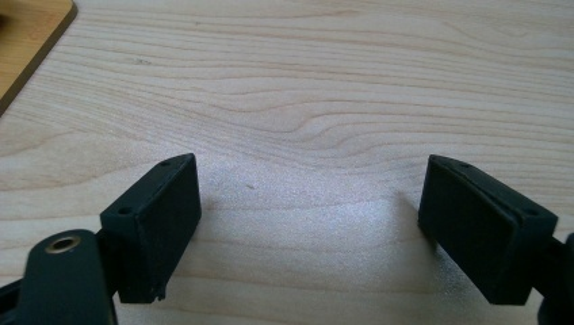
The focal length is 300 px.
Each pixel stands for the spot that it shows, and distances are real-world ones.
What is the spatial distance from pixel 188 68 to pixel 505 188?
12.6 cm

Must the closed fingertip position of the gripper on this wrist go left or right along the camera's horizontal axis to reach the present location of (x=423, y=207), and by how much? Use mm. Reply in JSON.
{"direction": "right", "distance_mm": 37}

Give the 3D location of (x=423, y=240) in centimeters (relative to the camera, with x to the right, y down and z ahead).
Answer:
(4.6, 2.7, 10.0)

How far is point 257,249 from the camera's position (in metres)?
0.098

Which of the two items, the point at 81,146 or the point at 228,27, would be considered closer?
the point at 81,146

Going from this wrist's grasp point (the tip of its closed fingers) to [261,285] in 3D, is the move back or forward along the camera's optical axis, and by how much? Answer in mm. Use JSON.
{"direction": "back", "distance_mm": 19}

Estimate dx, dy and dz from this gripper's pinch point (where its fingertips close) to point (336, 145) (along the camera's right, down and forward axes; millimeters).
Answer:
(11, -13, 4)

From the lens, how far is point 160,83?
0.427 ft

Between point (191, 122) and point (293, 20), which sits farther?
point (293, 20)

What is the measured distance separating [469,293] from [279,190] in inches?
2.74

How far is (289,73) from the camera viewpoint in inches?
5.23

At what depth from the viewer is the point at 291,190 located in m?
0.107

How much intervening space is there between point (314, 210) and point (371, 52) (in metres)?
0.084

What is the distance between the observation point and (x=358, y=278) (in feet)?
0.309

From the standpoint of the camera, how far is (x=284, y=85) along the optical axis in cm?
12.9

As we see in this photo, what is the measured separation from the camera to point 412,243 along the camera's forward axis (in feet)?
0.326

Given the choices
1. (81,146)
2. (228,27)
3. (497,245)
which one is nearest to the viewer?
(497,245)

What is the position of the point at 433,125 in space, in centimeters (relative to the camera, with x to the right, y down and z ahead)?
(6.1, -1.5, 12.1)

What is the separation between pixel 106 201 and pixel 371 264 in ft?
0.312

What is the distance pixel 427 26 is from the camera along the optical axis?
148 mm

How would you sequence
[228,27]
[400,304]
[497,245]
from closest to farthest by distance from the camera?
[497,245] < [400,304] < [228,27]

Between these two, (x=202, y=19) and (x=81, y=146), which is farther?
(x=202, y=19)

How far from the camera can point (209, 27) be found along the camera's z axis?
147 mm

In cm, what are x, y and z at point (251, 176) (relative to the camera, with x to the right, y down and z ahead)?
(-1.3, 0.5, 11.0)

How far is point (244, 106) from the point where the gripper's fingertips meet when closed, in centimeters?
4.2

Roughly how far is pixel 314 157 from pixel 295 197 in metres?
0.018

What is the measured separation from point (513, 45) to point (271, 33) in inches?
4.67
